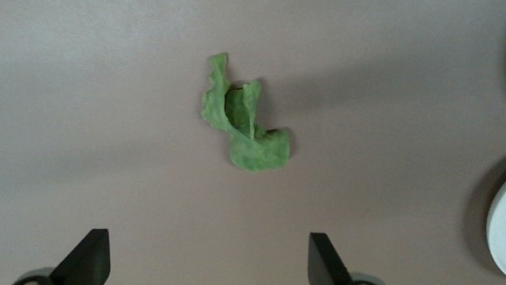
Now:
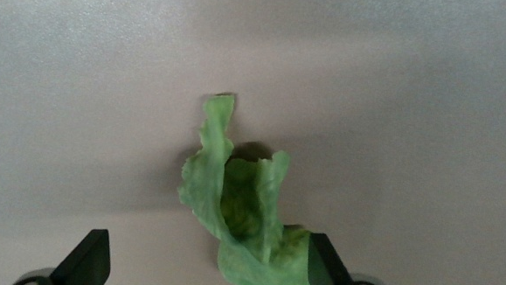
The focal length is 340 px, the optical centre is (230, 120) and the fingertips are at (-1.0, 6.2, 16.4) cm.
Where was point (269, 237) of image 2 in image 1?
[253, 124]
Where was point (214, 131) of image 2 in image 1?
[217, 73]
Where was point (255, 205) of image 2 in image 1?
[244, 111]
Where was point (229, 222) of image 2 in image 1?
[231, 122]
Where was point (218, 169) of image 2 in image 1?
[221, 92]
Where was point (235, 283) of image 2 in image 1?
[241, 166]
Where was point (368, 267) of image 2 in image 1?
[321, 151]
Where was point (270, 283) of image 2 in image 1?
[257, 153]
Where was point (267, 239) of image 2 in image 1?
[252, 125]
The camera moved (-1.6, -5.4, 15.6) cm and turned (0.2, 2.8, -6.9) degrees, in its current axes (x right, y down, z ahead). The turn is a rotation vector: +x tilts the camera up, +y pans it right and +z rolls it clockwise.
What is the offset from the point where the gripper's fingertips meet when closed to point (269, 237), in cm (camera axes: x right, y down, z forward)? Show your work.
Match in image 1: (253, 124)
Lens distortion: small
Corrected for the turn = (253, 124) rotated by (-0.2, -2.8, 6.9) degrees = (236, 127)
Disparity in y = 127 − 237 = -110 px
Pixels from centre = 127 − 120 = 7 px
Depth = (focal length × move down − pixels from centre × move ahead) / disparity = (340 × (-5.4) − 7 × 15.6) / (-110) = (-1836 − 109.2) / (-110) = -1945.2 / (-110) = 17.7 cm
Right of the camera = (x − centre x) × depth / focal length = (269 − 230) × 17.7 / 340 = 2.0 cm
Down from the camera = (y − centre y) × depth / focal length = (237 − 120) × 17.7 / 340 = 6.1 cm
From the fingertips = (right, down, depth) − fingertips = (2.0, 6.1, 17.7) − (-1.0, 6.2, 16.4) = (3.0, -0.1, 1.3) cm
Would closing now pinch that exact spot? maybe
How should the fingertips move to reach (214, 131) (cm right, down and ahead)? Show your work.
Match in image 1: (217, 73)
Lens distortion: small
Corrected for the turn = (217, 73) rotated by (-0.2, -2.8, 6.9) degrees = (206, 72)
Disparity in y = 72 − 131 = -59 px
Pixels from centre = 72 − 120 = -48 px
Depth = (focal length × move down − pixels from centre × move ahead) / disparity = (340 × (-5.4) − (-48) × 15.6) / (-59) = (-1836 − (-748.8)) / (-59) = -1087.2 / (-59) = 18.4 cm
Right of the camera = (x − centre x) × depth / focal length = (214 − 230) × 18.4 / 340 = -0.9 cm
Down from the camera = (y − centre y) × depth / focal length = (131 − 120) × 18.4 / 340 = 0.6 cm
From the fingertips = (right, down, depth) − fingertips = (-0.9, 0.6, 18.4) − (-1.0, 6.2, 16.4) = (0.1, -5.6, 2.0) cm
Would closing now pinch that exact spot? no
